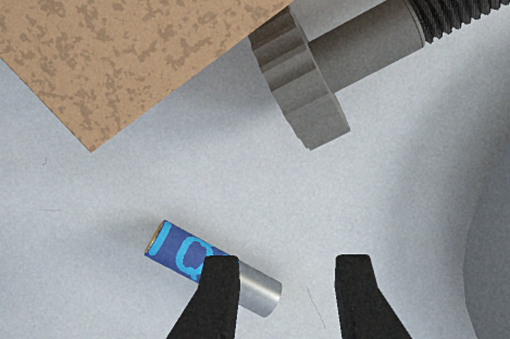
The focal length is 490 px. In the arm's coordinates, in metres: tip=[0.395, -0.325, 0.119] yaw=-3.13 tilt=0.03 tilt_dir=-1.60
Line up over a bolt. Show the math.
Bolt: pixel (399, 26)
Spot straight below the gripper: (286, 196)
Offset right in the image ≈ 0.029 m
Offset up in the image ≈ 0.062 m
Image right, in the arm's axes = (cos(yaw), sin(yaw)) = (cos(-3.13), sin(-3.13)) = (-1.000, -0.012)
Image up, in the arm's axes = (-sin(yaw), cos(yaw)) = (0.012, -1.000)
Move = offset right × image right + offset up × image up = 0.029 × (-1.000, -0.012) + 0.062 × (0.012, -1.000) = (-0.028, -0.062) m
New position = tip + move = (0.395, -0.325) + (-0.028, -0.062) = (0.367, -0.387) m
Length of the move = √((-0.028)² + (-0.062)²) = 0.068 m
Lined up already (within 0.02 m)? 0.068 ≥ 0.02, so no
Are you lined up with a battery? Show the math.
Battery: pixel (189, 262)
Spot straight below the gripper: (286, 196)
Offset right in the image ≈ -0.033 m
Offset up in the image ≈ -0.019 m
Image right, in the arm's axes = (cos(yaw), sin(yaw)) = (cos(-3.13), sin(-3.13)) = (-1.000, -0.012)
Image up, in the arm's axes = (-sin(yaw), cos(yaw)) = (0.012, -1.000)
Move = offset right × image right + offset up × image up = -0.033 × (-1.000, -0.012) + (-0.019) × (0.012, -1.000) = (0.033, 0.019) m
New position = tip + move = (0.395, -0.325) + (0.033, 0.019) = (0.428, -0.306) m
Length of the move = √(0.033² + 0.019²) = 0.038 m
Lined up (within 0.02 m)? 0.038 ≥ 0.02, so no
